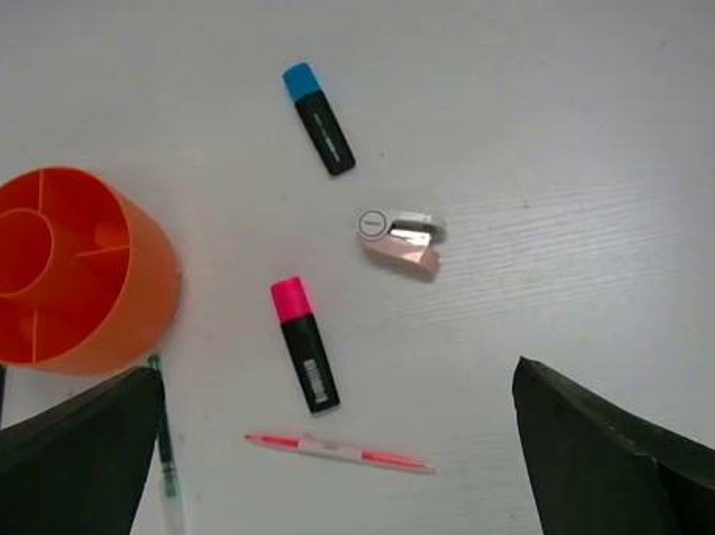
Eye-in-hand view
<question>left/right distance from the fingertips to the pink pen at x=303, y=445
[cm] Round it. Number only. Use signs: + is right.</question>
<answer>-3</answer>
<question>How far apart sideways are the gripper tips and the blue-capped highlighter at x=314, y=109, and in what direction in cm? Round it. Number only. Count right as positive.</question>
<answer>-3</answer>
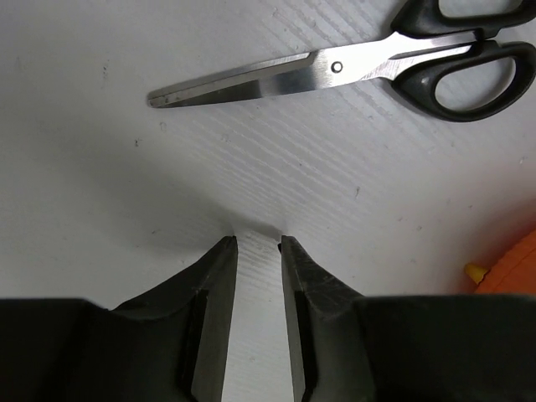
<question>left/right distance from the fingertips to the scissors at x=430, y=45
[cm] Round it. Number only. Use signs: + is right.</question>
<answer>7</answer>
